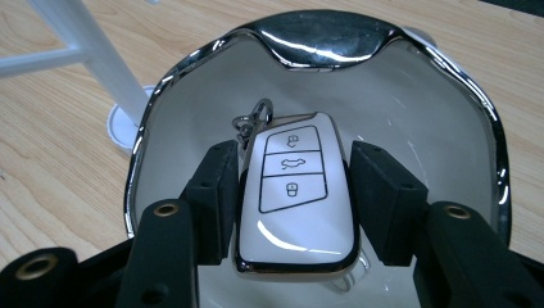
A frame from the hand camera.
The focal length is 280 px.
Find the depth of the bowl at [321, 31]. I'd estimate 88 millimetres.
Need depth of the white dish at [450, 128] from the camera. I'd say 104 millimetres.
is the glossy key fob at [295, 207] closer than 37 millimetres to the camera no
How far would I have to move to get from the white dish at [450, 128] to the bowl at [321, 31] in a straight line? Approximately 61 millimetres.
